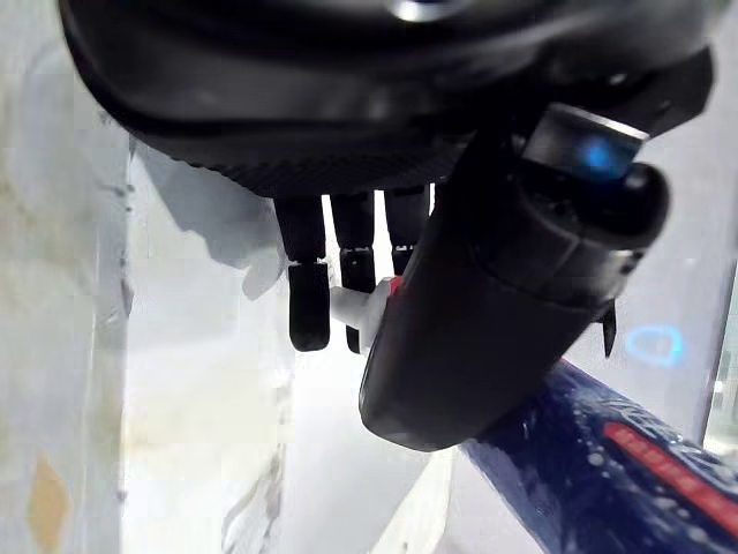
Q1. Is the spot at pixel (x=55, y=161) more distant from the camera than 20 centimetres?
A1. no

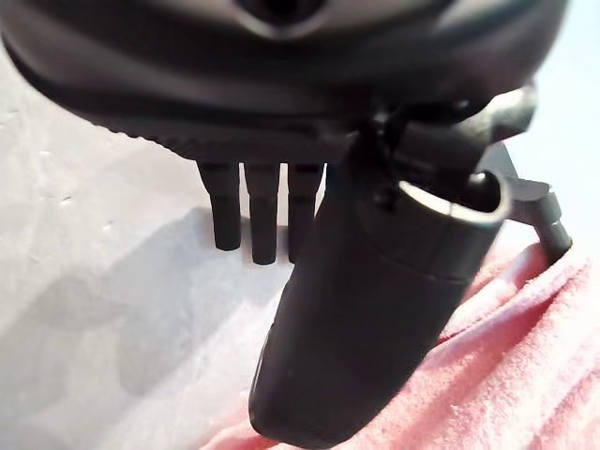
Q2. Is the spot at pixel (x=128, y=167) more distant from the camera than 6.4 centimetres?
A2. yes

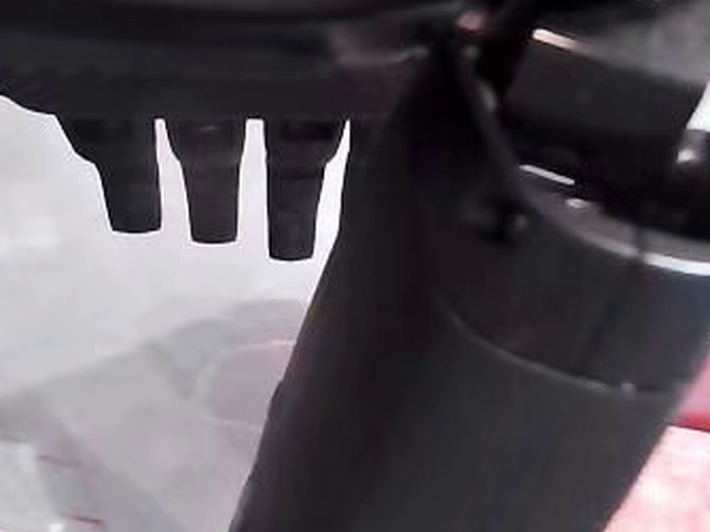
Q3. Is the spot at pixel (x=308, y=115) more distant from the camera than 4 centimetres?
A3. yes

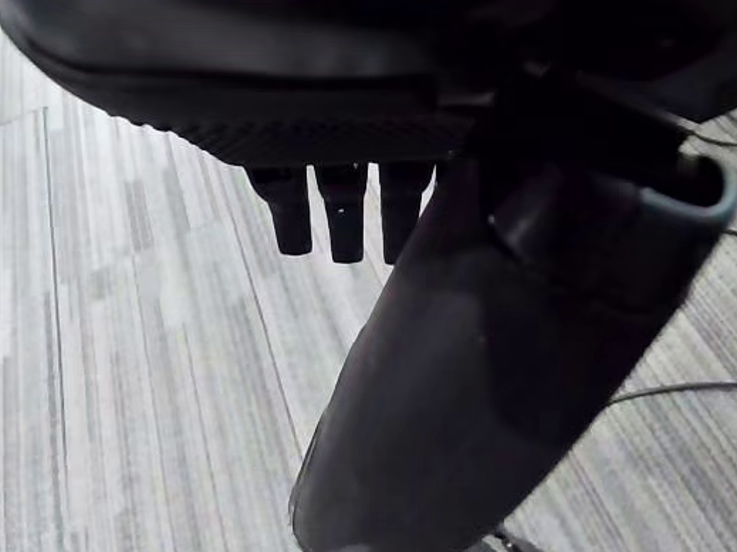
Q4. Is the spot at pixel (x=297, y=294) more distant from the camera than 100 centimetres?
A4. no

